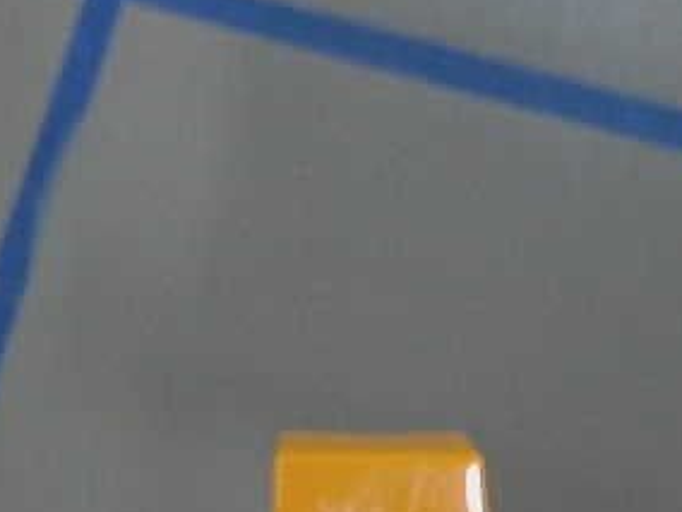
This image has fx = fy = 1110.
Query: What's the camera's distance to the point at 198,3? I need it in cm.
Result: 28.3 centimeters
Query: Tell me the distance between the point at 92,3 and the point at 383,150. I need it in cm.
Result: 8.5 centimeters
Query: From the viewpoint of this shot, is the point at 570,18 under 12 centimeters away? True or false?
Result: false
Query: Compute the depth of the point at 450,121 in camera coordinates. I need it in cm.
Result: 27.8 centimeters
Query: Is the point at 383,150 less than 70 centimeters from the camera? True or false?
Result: true
